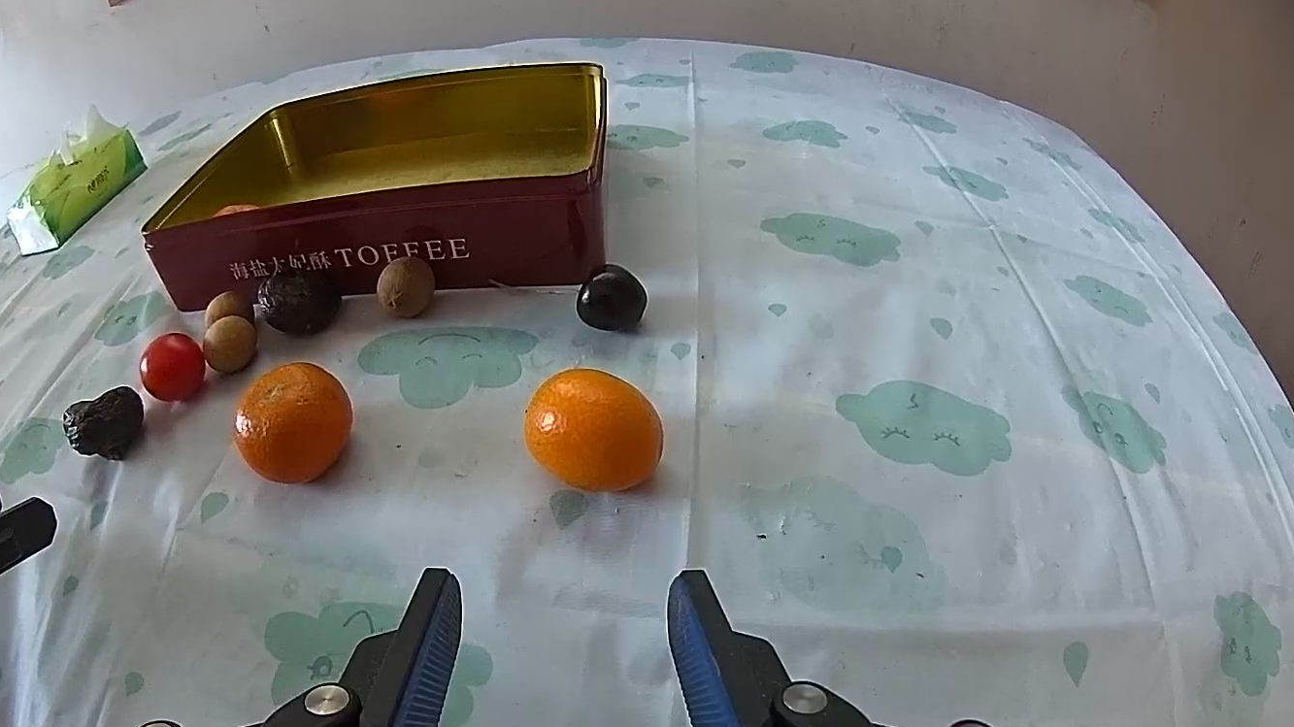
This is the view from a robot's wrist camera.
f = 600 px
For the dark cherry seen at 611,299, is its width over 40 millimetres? No.
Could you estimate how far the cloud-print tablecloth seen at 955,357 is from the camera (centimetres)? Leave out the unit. 20.9
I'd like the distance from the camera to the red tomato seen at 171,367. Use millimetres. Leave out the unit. 211
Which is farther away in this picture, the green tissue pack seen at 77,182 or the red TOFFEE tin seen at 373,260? green tissue pack
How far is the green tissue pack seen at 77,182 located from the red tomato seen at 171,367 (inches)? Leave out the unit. 15.0
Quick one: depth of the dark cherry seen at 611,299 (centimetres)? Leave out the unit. 21.7
